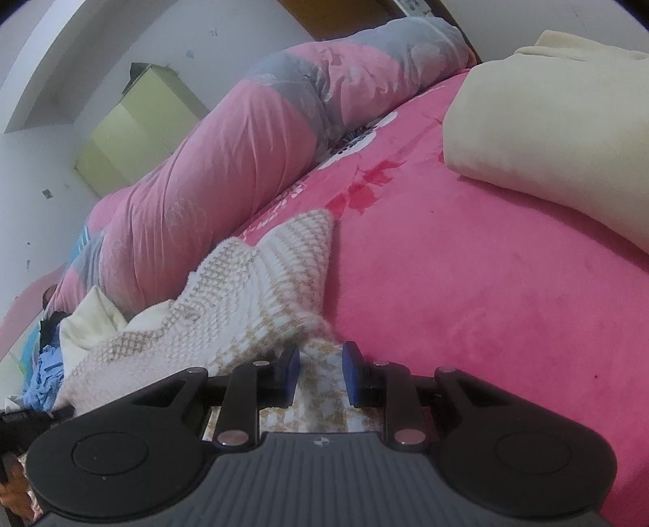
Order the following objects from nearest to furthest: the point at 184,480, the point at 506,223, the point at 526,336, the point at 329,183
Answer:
the point at 184,480
the point at 526,336
the point at 506,223
the point at 329,183

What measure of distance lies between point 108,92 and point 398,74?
8.317 ft

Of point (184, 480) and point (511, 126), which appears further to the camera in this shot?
point (511, 126)

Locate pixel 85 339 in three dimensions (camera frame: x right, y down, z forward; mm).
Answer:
(-492, 128, 478)

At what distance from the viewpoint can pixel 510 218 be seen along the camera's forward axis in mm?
157

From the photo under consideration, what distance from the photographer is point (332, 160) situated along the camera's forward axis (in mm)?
562

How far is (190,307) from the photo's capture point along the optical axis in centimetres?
39.8

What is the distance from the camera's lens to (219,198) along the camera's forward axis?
0.541 m

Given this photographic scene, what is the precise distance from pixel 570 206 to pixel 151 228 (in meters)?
0.626

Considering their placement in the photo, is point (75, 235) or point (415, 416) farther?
point (75, 235)

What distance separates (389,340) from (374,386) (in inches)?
2.91

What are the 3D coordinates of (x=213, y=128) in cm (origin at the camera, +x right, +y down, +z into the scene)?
(-21.3, -29.5, 51.5)

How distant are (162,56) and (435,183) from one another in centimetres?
255.8

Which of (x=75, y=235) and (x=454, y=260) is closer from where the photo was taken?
(x=454, y=260)

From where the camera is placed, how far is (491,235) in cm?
16.0

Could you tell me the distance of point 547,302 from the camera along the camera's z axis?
104 mm

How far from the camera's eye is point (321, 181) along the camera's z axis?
498 millimetres

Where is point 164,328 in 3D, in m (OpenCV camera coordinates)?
(-0.258, 0.082, 0.442)

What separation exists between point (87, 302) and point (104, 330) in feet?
0.264

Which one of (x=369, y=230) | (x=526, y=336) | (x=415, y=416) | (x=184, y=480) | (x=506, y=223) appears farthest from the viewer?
(x=369, y=230)

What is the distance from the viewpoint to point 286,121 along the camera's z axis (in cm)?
52.8

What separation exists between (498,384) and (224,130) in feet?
1.924

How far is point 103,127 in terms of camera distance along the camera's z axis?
154.0 centimetres
